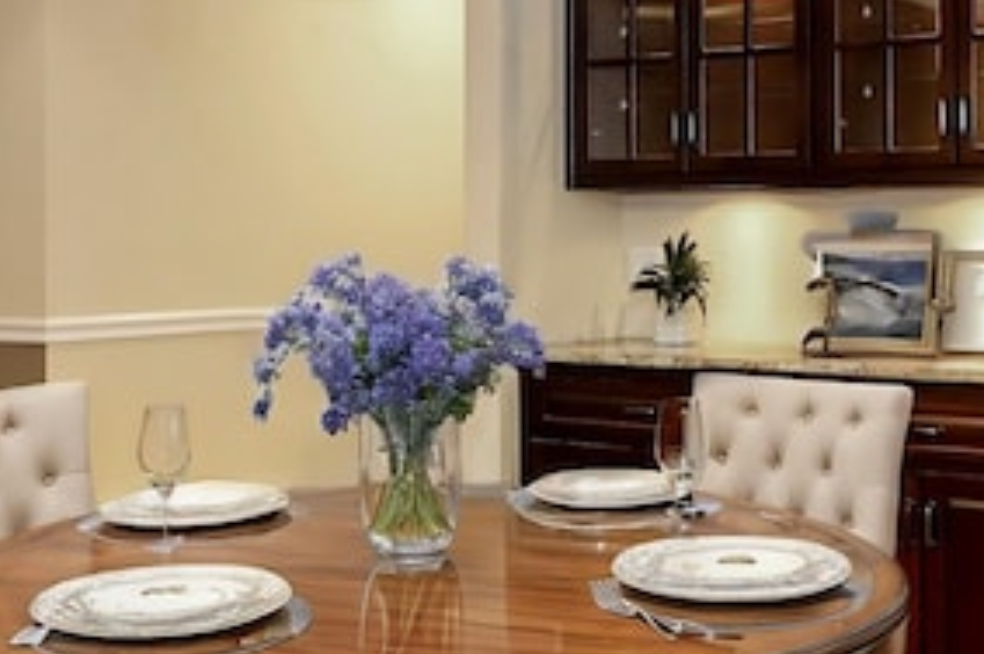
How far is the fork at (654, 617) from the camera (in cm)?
176.1
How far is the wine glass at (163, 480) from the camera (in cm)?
214.6
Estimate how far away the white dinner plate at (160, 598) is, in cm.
173.8
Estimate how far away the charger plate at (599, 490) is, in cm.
244.9
